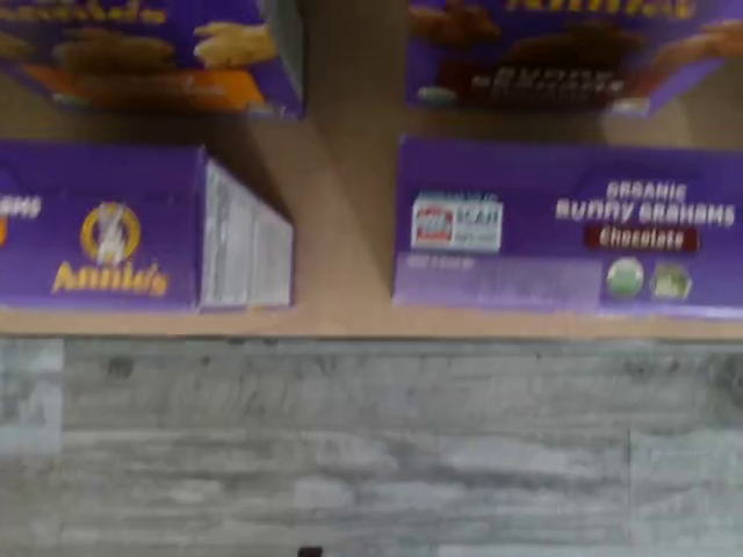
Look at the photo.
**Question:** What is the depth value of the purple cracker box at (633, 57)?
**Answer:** 303 millimeters

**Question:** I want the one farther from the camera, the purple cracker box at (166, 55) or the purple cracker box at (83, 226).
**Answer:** the purple cracker box at (166, 55)

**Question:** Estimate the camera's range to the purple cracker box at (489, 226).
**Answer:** 194 millimeters

